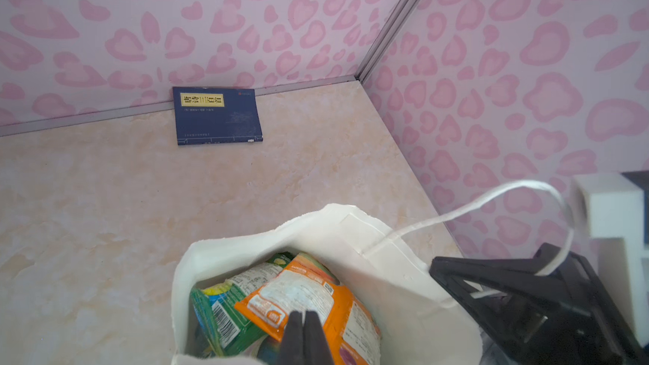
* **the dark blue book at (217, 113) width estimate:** 179 mm
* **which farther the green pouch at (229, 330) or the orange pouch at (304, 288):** the orange pouch
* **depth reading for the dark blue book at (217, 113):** 579 mm
